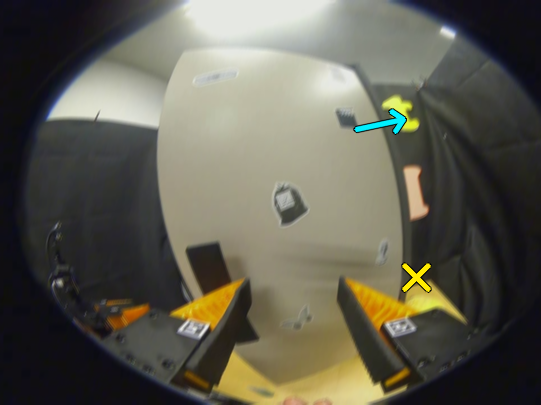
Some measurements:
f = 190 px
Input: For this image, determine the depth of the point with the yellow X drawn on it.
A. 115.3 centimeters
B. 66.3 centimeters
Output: B. 66.3 centimeters
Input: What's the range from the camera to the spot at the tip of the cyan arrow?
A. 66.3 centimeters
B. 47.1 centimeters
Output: A. 66.3 centimeters
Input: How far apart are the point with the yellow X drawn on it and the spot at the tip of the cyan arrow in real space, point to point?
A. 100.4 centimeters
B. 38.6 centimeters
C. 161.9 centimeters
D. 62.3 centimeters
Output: A. 100.4 centimeters
